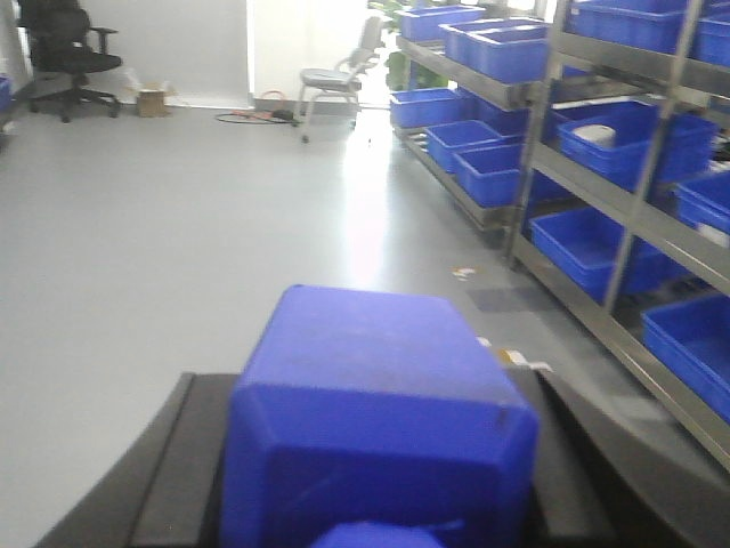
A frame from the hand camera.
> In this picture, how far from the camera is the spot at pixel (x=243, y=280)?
86.9 in
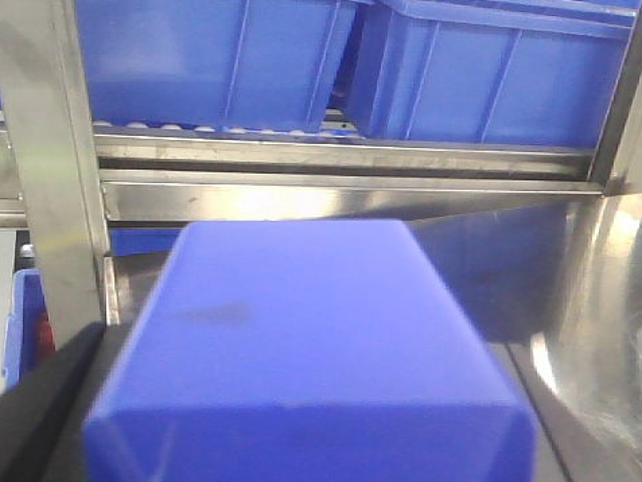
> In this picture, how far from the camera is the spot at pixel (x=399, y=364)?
3.1 in
